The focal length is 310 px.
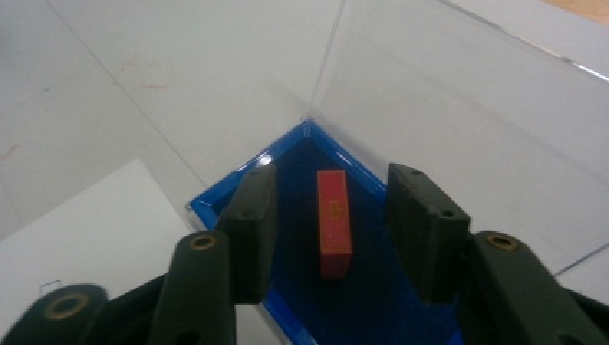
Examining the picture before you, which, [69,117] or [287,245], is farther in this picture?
[69,117]

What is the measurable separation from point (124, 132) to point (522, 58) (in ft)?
0.936

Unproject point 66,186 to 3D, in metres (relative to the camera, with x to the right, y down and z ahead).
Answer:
(-0.146, 0.009, 0.191)

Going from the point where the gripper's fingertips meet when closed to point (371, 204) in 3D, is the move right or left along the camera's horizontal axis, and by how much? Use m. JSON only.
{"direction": "right", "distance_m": 0.025}

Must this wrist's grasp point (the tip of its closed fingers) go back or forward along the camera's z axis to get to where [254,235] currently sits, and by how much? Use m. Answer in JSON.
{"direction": "back", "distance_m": 0.040}

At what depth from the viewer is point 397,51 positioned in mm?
235

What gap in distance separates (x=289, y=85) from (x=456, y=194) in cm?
13.1

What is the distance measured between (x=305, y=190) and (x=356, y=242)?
0.037 metres

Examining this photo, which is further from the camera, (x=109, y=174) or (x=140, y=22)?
(x=140, y=22)

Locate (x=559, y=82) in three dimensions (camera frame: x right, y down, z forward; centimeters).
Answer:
(17.5, -6.1, 21.2)

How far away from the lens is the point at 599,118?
195mm

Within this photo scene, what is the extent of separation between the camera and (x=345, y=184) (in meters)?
0.099

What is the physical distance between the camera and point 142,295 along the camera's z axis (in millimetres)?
61

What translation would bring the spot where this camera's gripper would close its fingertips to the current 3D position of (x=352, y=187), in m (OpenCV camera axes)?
(0.016, 0.002, 0.050)

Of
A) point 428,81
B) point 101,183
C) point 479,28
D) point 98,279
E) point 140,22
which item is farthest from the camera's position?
point 140,22

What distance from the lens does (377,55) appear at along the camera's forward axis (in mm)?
234

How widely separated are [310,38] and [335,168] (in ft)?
0.435

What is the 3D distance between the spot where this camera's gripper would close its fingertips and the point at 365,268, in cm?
5.0

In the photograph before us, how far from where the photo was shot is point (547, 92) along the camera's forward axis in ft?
0.682

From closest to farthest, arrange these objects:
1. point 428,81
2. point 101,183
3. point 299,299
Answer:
point 299,299
point 101,183
point 428,81

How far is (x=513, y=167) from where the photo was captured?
0.181m

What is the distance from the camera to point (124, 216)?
0.178m

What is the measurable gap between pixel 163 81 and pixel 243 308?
175 millimetres

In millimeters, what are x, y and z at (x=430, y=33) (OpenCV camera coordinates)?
(99, -108, 243)

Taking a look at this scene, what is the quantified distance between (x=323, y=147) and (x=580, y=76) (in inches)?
7.51

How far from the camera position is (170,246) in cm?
16.7

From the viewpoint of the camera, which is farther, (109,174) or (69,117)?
(69,117)
